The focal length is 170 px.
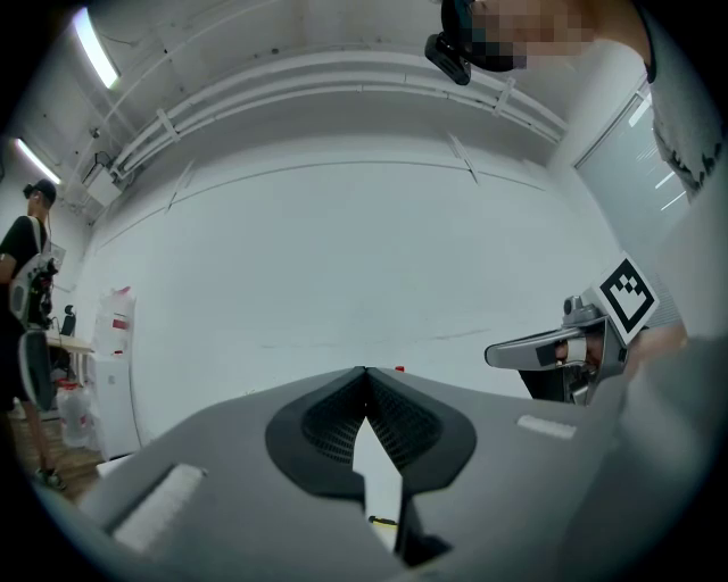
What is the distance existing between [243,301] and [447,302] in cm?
90.7

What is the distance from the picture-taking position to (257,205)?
83.3cm

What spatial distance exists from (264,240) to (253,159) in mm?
887

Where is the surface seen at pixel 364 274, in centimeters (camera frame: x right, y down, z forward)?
(0.0, -6.3, 73.3)

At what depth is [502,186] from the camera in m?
0.96

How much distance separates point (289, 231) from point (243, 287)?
1.133 feet

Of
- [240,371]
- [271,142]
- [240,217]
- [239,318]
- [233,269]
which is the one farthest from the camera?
[271,142]

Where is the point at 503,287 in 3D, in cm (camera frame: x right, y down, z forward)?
(70.5, -1.1, 73.4)

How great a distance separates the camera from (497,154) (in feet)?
3.71

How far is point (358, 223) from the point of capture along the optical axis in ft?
2.64

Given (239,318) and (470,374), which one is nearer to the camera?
(470,374)

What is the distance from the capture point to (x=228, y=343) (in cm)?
62.3

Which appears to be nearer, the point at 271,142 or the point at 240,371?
the point at 240,371

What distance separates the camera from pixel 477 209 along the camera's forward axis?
86.9 cm

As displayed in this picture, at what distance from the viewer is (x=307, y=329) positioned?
0.66m

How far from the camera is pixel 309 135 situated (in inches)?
42.90

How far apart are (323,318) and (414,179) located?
94.5 cm

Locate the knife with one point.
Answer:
(383, 522)
